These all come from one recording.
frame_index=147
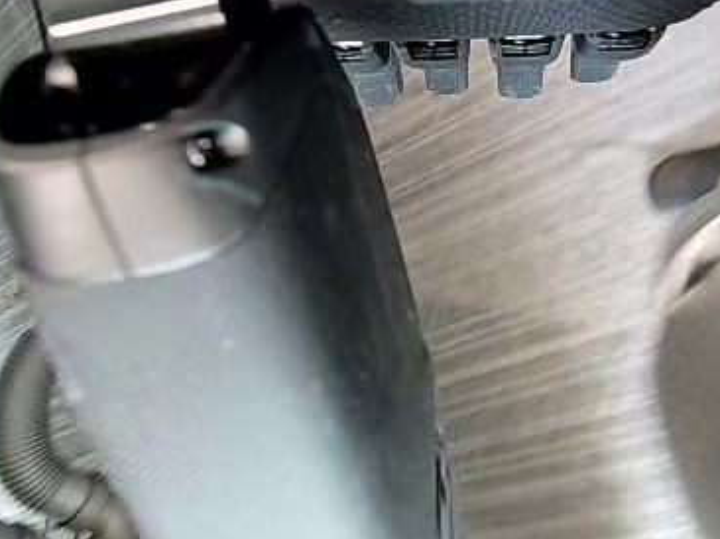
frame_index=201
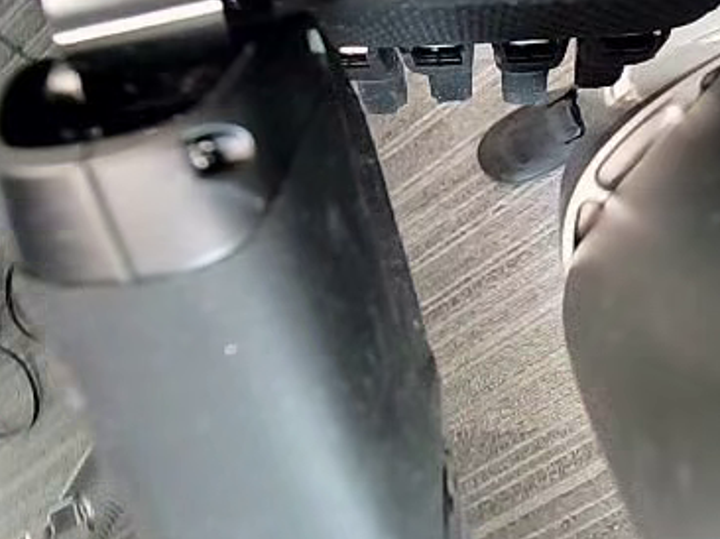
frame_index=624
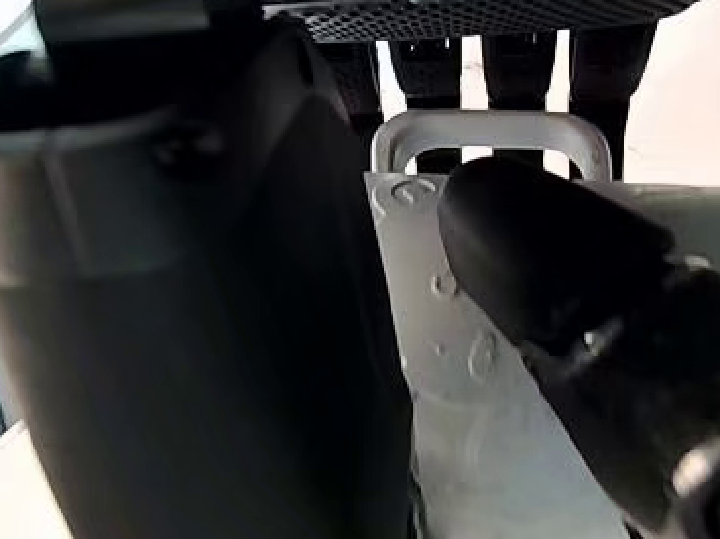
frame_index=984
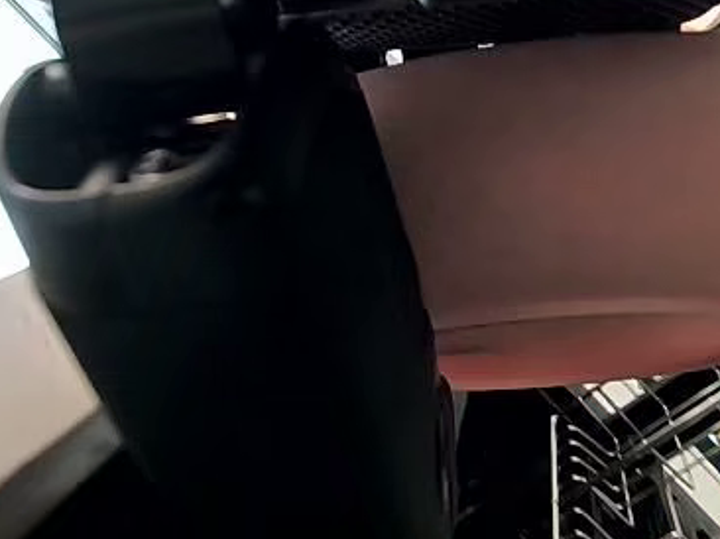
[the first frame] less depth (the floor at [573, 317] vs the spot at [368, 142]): The spot at [368, 142].
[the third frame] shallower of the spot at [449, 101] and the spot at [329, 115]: The spot at [329, 115].
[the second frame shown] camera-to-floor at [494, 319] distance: 60.5 centimetres.
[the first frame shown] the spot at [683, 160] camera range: 49.8 centimetres.
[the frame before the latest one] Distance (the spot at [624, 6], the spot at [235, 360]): 6.8 centimetres.
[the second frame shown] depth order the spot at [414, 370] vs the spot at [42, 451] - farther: The spot at [42, 451].
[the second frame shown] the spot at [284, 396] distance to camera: 5.2 centimetres.
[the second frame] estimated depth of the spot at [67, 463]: 84.1 centimetres.
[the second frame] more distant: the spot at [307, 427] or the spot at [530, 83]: The spot at [530, 83].
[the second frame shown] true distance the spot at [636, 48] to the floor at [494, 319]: 51.9 centimetres.
